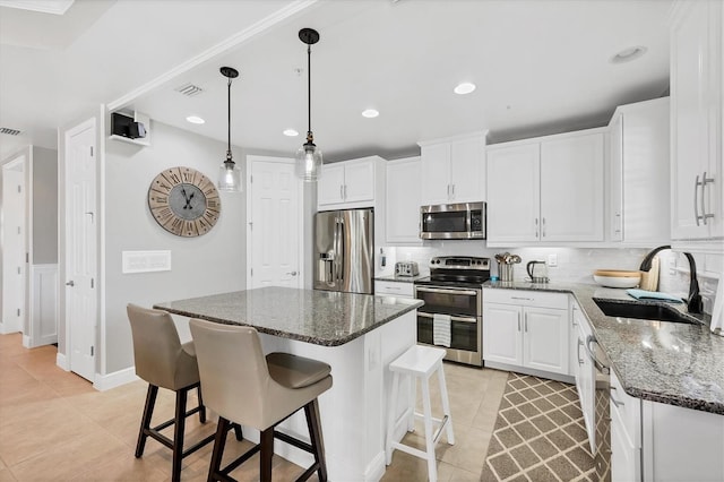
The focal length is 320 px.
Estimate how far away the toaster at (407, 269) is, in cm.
412.9
